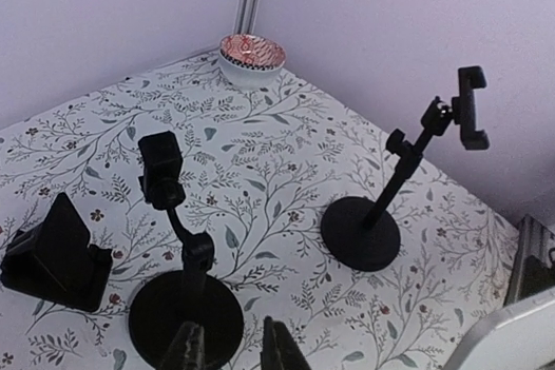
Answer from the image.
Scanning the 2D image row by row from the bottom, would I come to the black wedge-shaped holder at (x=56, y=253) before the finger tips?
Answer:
No.
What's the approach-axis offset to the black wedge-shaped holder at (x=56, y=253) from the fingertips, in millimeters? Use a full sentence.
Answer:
The black wedge-shaped holder at (x=56, y=253) lies ahead of the gripper tips, along the gripper axis, by 148 mm.
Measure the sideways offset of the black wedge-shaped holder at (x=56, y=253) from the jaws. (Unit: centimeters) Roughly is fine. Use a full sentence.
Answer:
I need to move sideways to line up with the black wedge-shaped holder at (x=56, y=253), and the move is 15 cm left.
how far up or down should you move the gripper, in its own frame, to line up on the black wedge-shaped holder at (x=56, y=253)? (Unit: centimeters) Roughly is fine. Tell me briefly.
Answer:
Move 11 cm down.
